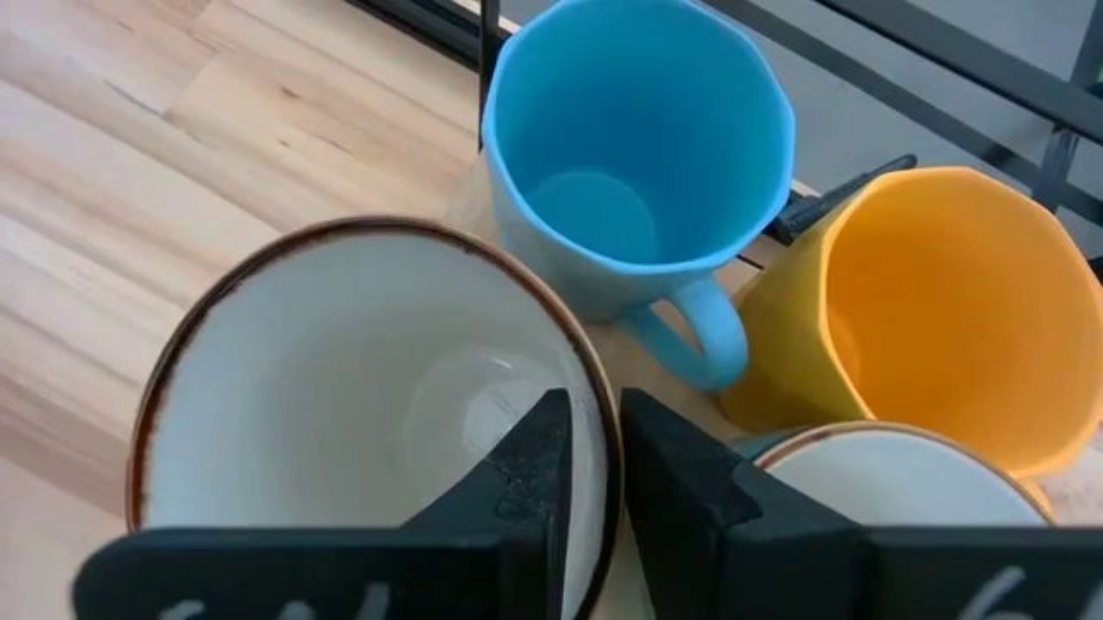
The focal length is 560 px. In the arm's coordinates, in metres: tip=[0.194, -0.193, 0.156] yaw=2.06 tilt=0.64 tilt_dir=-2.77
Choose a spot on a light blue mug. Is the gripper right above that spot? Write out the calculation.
Light blue mug: at (638, 121)
Where the gripper would land: (541, 447)
Error right in the picture ≈ 0.028 m
Error up in the picture ≈ 0.113 m
Picture right, in the arm's axes = (cos(yaw), sin(yaw)) = (cos(2.06), sin(2.06)) = (-0.470, 0.883)
Picture up, in the arm's axes = (-sin(yaw), cos(yaw)) = (-0.883, -0.470)
Move = error right * picture right + error up * picture up = 0.028 * (-0.470, 0.883) + 0.113 * (-0.883, -0.470) = (-0.113, -0.028) m
Goal = tip + move = (0.194, -0.193) + (-0.113, -0.028) = (0.081, -0.221) m
Length of the move = sqrt((-0.113)^2 + (-0.028)^2) = 0.116 m
Lined up (within 0.02 m)? 0.116 >= 0.02, so no
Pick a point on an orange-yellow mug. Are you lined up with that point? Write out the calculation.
Orange-yellow mug: at (921, 316)
Where the gripper would land: (541, 447)
Error right in the picture ≈ 0.129 m
Error up in the picture ≈ 0.042 m
Picture right, in the arm's axes = (cos(yaw), sin(yaw)) = (cos(2.06), sin(2.06)) = (-0.470, 0.883)
Picture up, in the arm's axes = (-sin(yaw), cos(yaw)) = (-0.883, -0.470)
Move = error right * picture right + error up * picture up = 0.129 * (-0.470, 0.883) + 0.042 * (-0.883, -0.470) = (-0.098, 0.094) m
Goal = tip + move = (0.194, -0.193) + (-0.098, 0.094) = (0.096, -0.099) m
Length of the move = sqrt((-0.098)^2 + 0.094^2) = 0.136 m
Lined up (within 0.02 m)? 0.136 >= 0.02, so no
